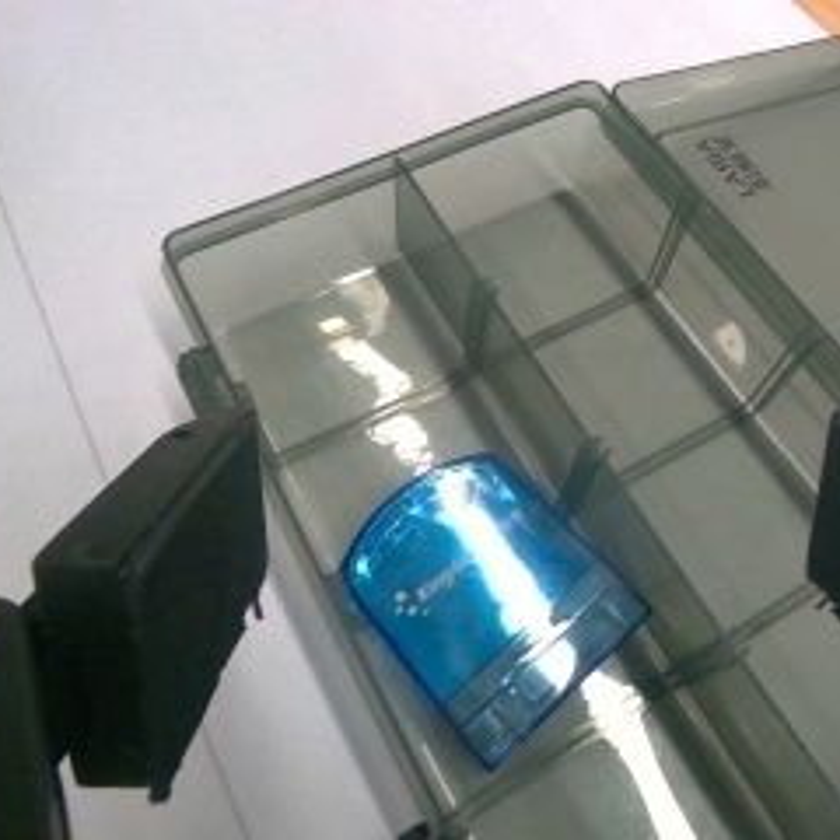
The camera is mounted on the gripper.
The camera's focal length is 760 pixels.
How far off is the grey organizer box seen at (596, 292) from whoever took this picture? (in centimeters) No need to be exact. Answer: Looks like 23 centimeters.
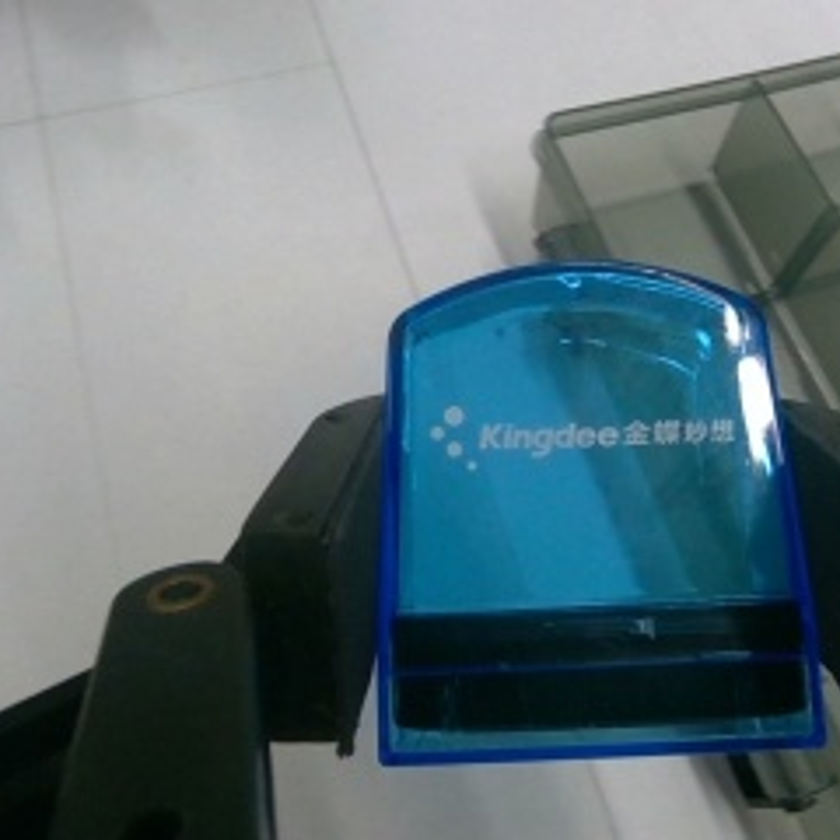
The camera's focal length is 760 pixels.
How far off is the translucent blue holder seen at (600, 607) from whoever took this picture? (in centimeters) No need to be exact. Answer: Looks like 7 centimeters.
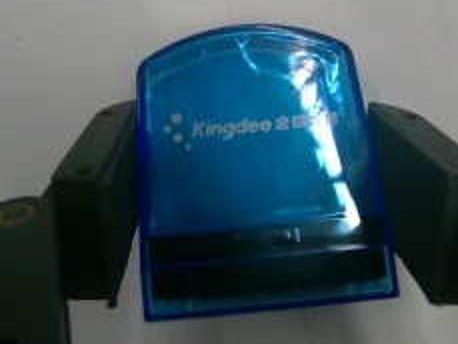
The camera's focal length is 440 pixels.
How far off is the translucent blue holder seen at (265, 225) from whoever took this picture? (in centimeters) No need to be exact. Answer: Looks like 8 centimeters.
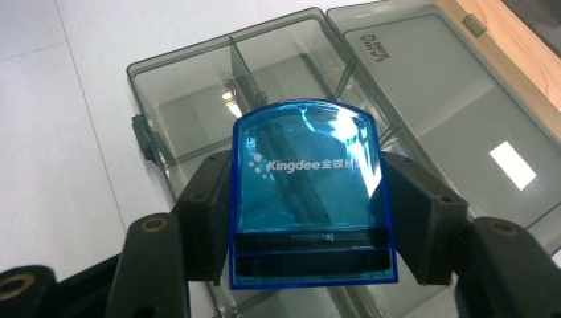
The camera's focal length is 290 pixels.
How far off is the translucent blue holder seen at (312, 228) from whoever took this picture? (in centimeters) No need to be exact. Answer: Looks like 8 centimeters.
